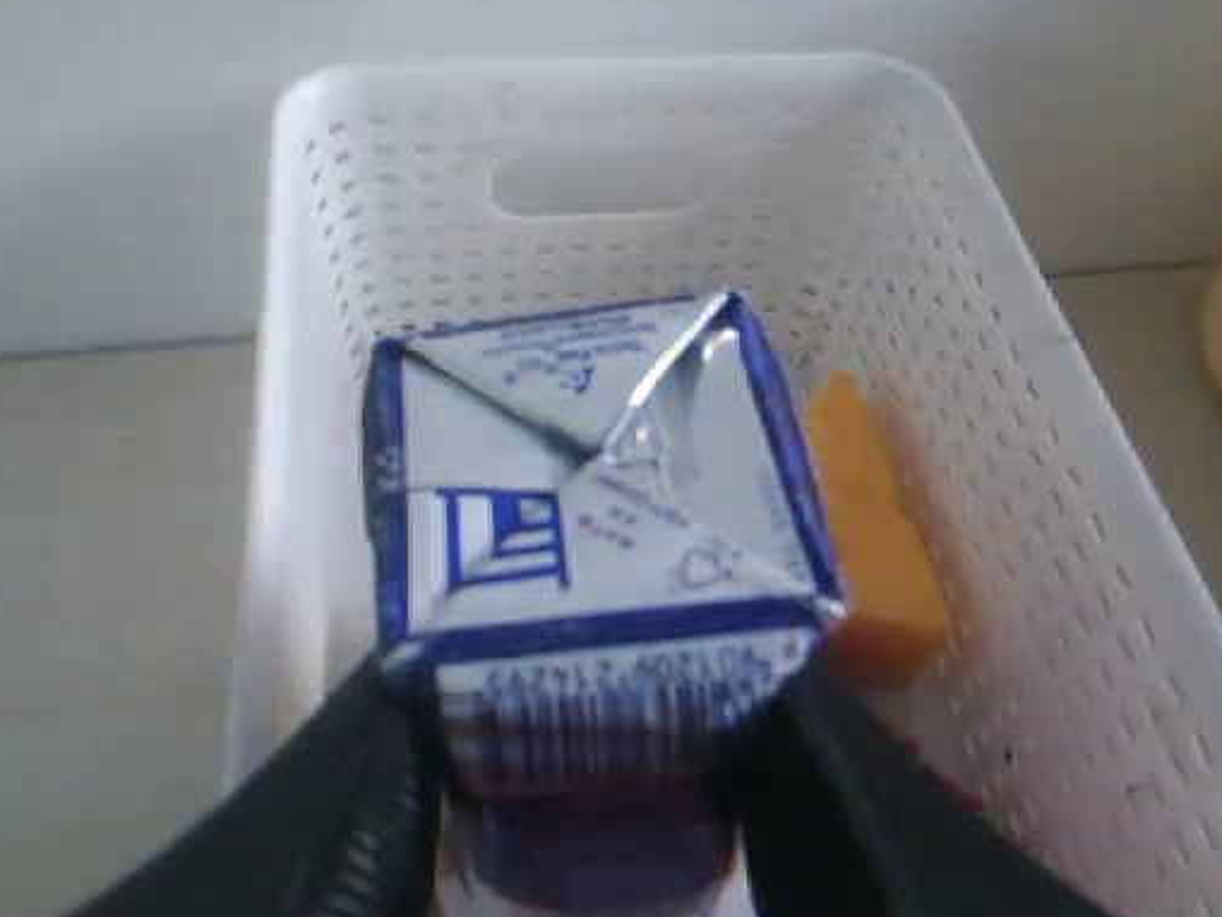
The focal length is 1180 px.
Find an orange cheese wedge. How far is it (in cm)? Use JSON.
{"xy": [875, 526], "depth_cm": 25.1}
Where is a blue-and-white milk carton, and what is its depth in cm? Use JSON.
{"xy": [591, 490], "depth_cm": 10.0}
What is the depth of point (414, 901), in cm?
10.6
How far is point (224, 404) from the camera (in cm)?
31.0
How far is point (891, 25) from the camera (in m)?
0.280
